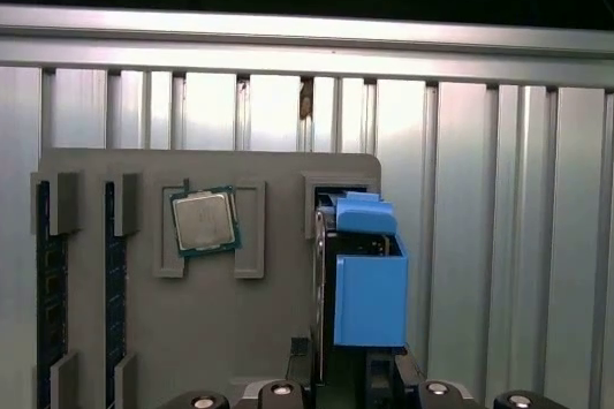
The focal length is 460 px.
The processor chip measures 36 mm across.
